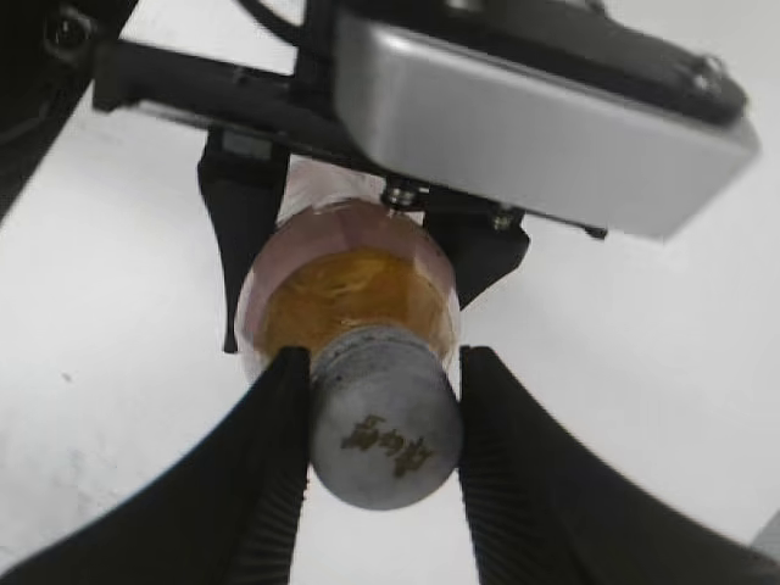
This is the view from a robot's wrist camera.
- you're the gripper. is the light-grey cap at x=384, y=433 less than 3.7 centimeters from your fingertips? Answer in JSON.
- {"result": true}
